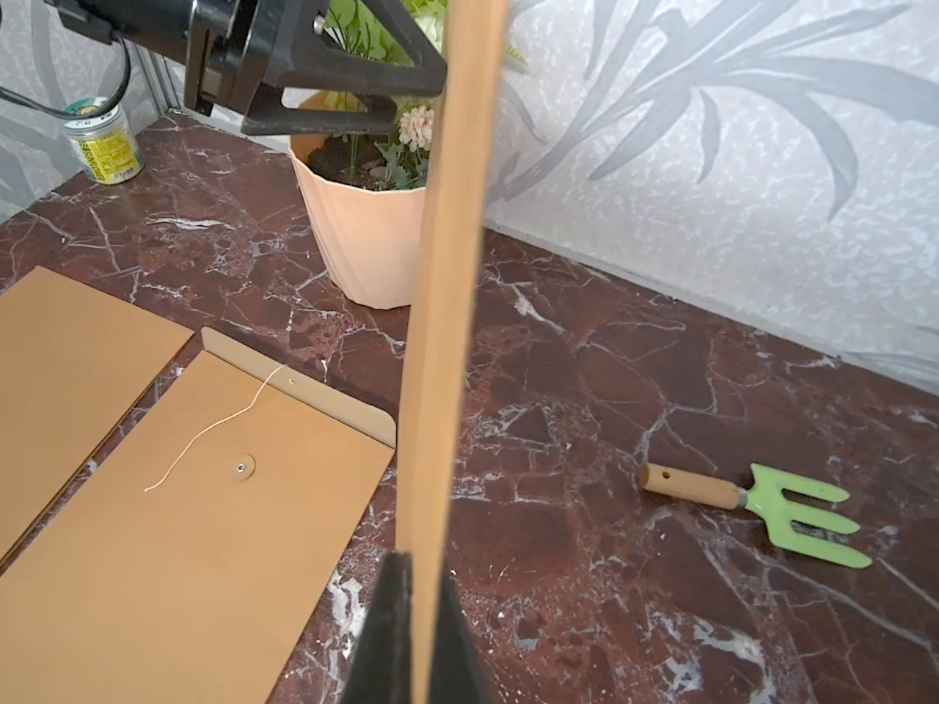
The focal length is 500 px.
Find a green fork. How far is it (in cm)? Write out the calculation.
Pixel: (662, 479)
Edge pixels: (641, 467), (857, 530)
Span in the image = sqrt((857 - 641)**2 + (530 - 467)**2) = 225 px
True span ~ 19.8 cm
Distance = focal length * true span / span in the image = 500 * 19.8 / 225 = 44.0 cm
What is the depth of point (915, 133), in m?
0.439
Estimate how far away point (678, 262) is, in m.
0.625
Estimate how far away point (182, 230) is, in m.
0.669
